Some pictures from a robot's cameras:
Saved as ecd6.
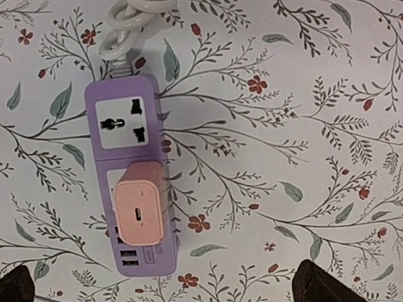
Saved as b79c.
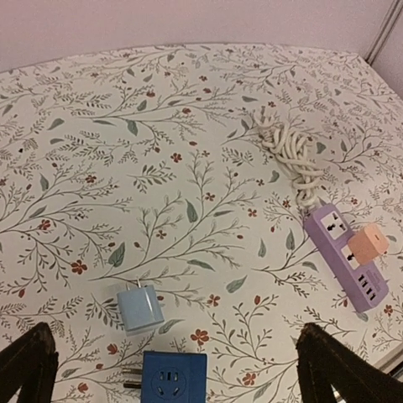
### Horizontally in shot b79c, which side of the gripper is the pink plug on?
right

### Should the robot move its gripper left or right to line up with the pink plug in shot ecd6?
left

